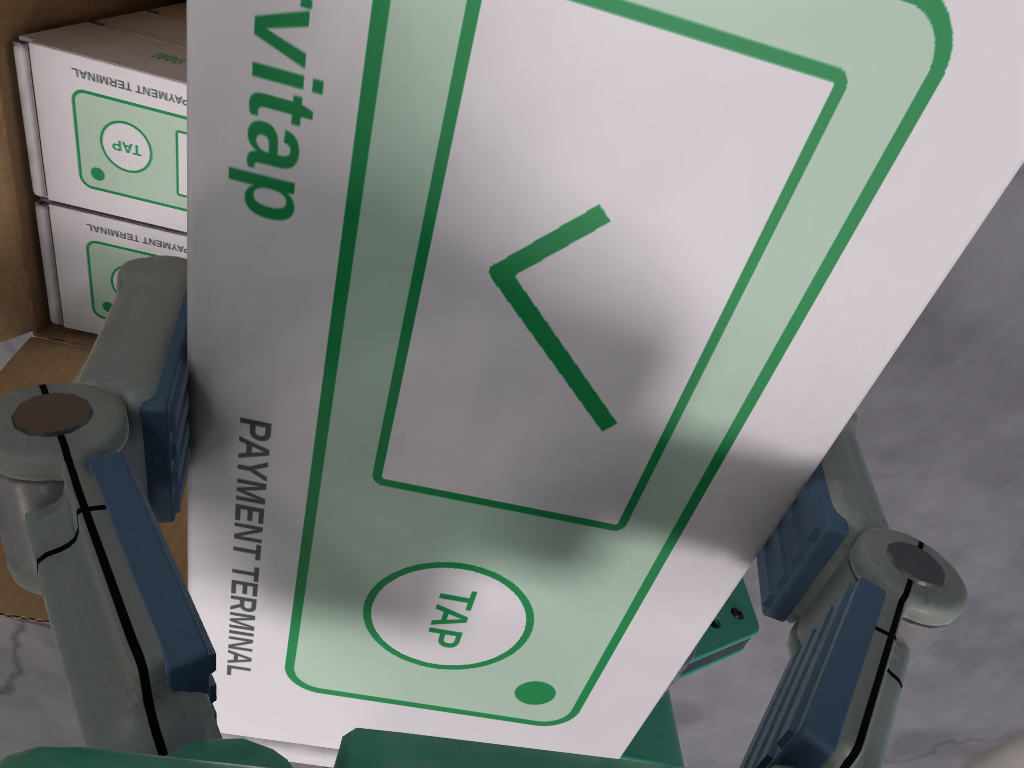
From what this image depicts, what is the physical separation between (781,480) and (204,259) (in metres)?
0.09

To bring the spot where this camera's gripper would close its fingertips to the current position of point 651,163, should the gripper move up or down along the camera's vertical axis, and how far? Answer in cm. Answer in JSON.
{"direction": "up", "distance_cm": 2.7}

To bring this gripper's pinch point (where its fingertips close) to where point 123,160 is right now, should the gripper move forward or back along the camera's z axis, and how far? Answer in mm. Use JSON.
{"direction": "forward", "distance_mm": 301}

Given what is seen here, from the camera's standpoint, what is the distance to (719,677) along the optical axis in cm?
118.0

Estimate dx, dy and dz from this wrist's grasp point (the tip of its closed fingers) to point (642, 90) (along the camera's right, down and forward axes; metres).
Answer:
(0.016, -0.033, -0.052)

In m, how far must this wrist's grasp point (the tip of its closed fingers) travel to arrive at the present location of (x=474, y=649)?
0.05

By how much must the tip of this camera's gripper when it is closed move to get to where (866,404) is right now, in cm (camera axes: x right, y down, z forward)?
(45.2, 2.6, 72.2)

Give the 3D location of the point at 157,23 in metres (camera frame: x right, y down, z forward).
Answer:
(-0.267, -0.272, 0.504)

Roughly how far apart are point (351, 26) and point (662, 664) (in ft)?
0.40

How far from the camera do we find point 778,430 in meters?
0.10

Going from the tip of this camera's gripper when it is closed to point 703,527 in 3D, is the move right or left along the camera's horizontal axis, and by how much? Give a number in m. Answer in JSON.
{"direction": "right", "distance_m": 0.034}

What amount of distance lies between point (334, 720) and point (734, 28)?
0.15 m

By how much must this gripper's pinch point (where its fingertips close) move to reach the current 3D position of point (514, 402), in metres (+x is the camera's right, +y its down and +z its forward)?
(0.002, 0.002, -0.028)

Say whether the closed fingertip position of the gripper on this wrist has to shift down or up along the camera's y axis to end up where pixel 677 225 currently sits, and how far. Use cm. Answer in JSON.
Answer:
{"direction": "up", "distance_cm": 2.0}

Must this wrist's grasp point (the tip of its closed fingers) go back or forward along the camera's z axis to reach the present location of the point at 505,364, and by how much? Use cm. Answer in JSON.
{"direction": "back", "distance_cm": 3.2}

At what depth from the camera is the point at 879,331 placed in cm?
9.2

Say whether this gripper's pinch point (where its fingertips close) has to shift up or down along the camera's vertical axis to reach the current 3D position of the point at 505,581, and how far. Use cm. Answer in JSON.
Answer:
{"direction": "down", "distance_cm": 3.5}

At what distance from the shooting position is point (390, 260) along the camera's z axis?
87 millimetres

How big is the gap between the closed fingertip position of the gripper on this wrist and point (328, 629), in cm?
5.8

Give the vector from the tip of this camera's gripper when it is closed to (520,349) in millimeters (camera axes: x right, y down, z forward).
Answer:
(3, -5, -33)
